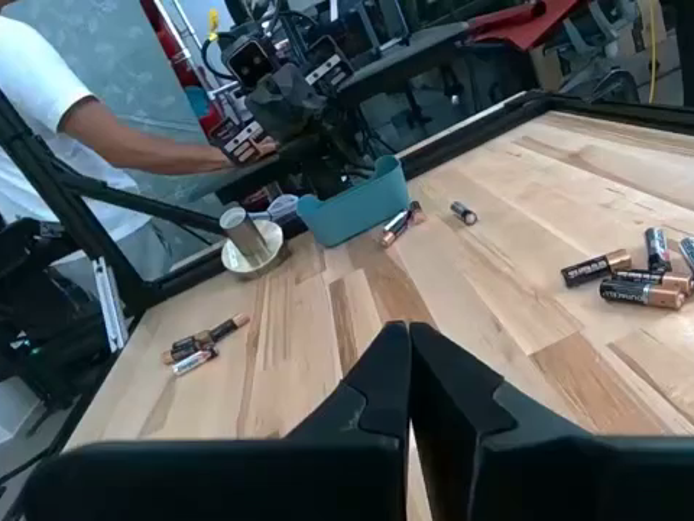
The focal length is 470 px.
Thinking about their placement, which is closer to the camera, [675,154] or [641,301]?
[641,301]

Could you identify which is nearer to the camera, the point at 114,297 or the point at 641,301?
the point at 641,301

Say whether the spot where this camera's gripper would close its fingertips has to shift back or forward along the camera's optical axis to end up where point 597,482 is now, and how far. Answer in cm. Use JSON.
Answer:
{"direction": "back", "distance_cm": 7.4}

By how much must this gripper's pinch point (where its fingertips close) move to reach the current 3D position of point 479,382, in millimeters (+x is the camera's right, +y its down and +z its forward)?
(5, 1, -35)

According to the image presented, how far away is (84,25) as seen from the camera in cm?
196.9

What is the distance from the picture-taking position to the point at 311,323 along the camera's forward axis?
486mm

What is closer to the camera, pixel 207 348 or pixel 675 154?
pixel 675 154

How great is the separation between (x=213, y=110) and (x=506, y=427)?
7.805 ft

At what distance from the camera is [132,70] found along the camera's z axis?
6.769 feet

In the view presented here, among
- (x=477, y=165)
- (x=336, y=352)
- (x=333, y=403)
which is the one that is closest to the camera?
(x=333, y=403)

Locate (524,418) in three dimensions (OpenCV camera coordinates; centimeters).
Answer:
(2.4, 2.1, 6.2)

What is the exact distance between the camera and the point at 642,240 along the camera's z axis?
0.355m

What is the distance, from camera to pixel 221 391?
1.482 feet

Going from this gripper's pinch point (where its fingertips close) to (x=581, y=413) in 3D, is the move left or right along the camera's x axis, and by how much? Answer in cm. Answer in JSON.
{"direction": "right", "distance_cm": 11.6}

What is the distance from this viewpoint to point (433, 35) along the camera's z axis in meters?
1.155

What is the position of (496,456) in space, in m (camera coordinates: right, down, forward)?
(0.018, 0.023, 0.054)

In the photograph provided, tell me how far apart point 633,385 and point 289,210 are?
640 millimetres

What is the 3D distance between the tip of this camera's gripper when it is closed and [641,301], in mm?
261

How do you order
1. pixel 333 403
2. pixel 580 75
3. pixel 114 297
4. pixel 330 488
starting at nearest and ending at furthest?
pixel 330 488
pixel 333 403
pixel 114 297
pixel 580 75

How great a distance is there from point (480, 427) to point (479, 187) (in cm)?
56.1

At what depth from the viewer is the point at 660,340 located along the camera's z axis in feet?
0.887

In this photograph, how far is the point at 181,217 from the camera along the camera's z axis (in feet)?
2.386

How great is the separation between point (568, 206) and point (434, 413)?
0.430 meters

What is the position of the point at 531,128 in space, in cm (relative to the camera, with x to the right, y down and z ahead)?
(27.8, -19.9, 69.2)

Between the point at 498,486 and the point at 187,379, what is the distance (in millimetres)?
498

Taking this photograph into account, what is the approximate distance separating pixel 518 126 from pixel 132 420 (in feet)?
2.165

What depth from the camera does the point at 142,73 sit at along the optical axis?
2072 millimetres
